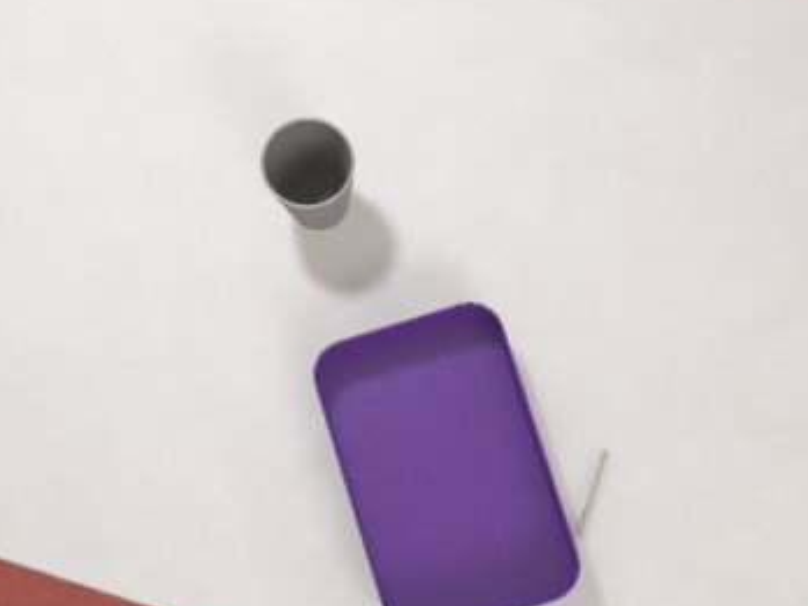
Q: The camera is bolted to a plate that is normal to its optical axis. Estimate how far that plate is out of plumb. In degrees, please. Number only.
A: 77
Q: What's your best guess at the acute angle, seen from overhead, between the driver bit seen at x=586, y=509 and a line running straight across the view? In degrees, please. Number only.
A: 72
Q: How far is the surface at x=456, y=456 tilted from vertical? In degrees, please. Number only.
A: 90
